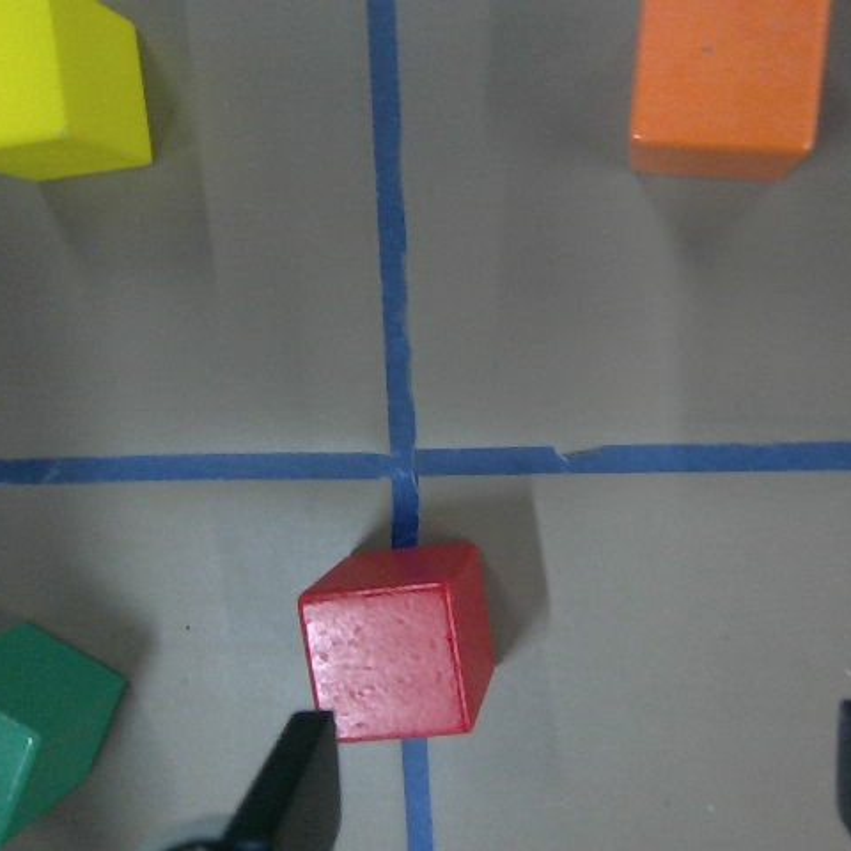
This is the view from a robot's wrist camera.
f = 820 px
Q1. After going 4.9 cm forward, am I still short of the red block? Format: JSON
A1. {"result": true}

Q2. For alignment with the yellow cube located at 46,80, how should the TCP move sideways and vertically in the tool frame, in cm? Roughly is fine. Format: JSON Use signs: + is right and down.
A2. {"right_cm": -15, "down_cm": -15}

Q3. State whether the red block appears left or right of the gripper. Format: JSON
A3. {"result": "left"}

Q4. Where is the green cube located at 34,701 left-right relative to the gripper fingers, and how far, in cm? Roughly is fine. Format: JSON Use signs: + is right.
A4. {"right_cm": -18}

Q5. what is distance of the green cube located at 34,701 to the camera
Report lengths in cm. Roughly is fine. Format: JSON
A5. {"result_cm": 28}

